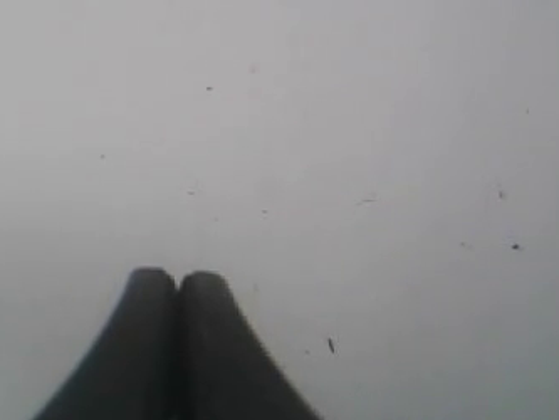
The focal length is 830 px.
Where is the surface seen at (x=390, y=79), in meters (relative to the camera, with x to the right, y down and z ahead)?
(0.042, -0.049, 0.317)

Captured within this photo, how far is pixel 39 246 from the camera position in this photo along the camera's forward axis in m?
0.296

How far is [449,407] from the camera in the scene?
0.309 meters

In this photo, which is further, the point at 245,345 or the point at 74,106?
the point at 74,106

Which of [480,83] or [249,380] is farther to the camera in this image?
[480,83]

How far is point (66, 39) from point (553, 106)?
18.5 centimetres

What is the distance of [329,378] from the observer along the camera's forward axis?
0.305 metres

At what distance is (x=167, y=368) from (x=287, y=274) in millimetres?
212

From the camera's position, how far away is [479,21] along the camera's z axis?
32.3cm

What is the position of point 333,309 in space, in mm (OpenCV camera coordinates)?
(19, 35, 307)

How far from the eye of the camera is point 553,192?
0.321 metres

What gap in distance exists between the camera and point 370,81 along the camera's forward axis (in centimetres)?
31.6

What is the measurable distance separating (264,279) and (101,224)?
62 millimetres

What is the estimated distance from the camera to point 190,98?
307 millimetres

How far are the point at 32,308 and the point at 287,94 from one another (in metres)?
0.122

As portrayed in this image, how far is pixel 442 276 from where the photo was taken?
313mm

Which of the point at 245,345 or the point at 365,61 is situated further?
the point at 365,61

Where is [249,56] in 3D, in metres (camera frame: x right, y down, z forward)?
(-0.011, -0.058, 0.311)

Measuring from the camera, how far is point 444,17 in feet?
1.056

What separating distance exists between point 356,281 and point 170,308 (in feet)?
0.682

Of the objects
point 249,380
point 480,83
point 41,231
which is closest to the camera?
point 249,380

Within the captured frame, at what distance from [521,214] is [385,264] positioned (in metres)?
0.053

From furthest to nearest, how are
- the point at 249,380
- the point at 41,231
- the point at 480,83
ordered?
the point at 480,83
the point at 41,231
the point at 249,380
